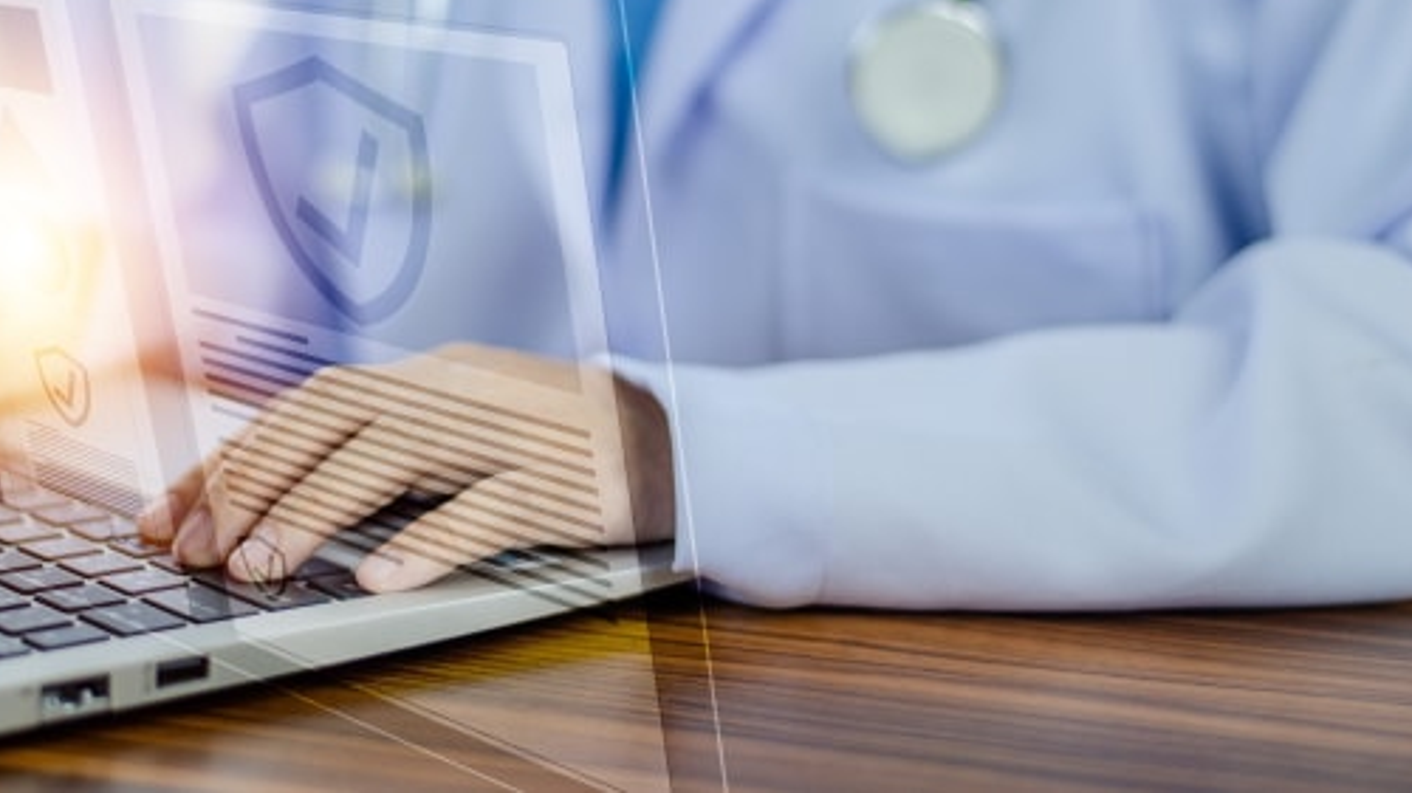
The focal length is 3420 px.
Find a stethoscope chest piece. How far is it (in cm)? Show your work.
Position in the image: (927, 77)
Opposite edges: (882, 148), (972, 4)
Size in pixels = sqrt((972 - 882)^2 + (148 - 4)^2) = 170 px
Physical size: about 5.4 cm
Distance from the camera = focal length * physical size / size in pixels = 3420 * 5.4 / 170 = 108.6 cm
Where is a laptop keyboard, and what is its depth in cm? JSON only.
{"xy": [24, 563], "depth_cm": 76.2}
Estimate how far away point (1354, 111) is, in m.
1.003
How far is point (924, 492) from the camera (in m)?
0.830
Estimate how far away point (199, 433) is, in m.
0.705
